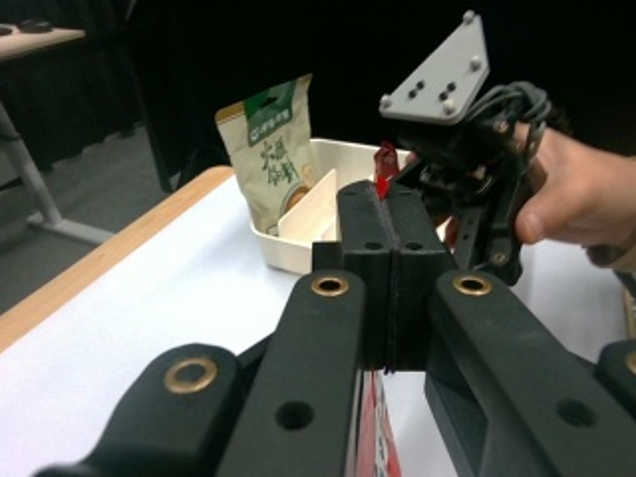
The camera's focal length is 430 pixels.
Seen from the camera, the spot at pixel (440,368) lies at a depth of 0.08 meters.
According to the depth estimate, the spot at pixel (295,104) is 0.45 meters from the camera.
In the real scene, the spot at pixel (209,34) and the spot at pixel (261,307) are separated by 1.12 meters, point to point.
